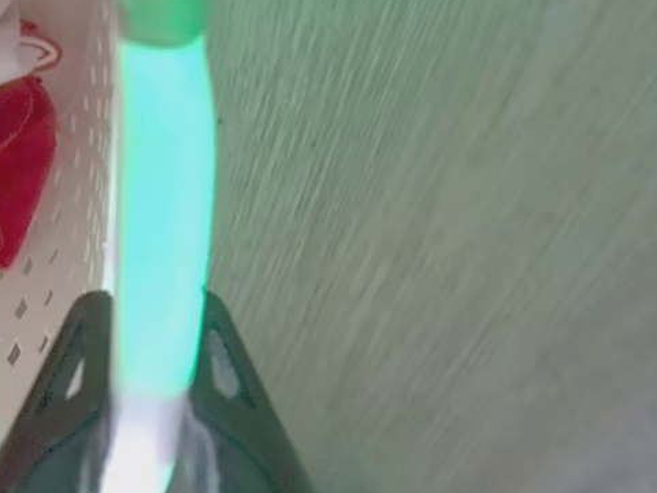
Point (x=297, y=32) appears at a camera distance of 25 centimeters.
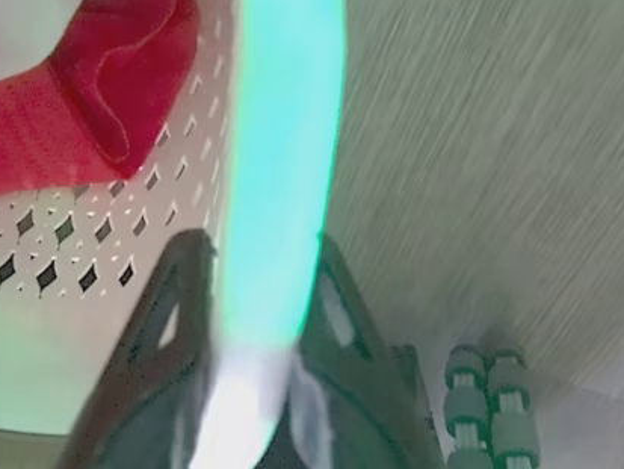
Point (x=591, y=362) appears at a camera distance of 47 centimeters.
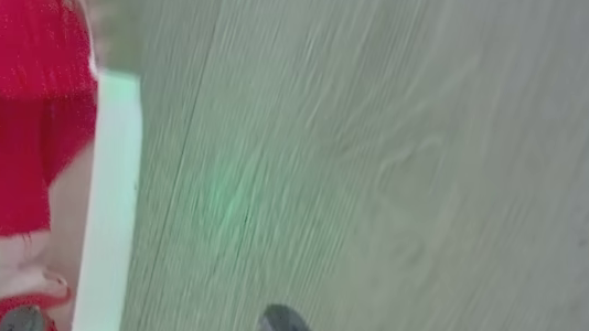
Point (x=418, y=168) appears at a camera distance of 30 centimeters.
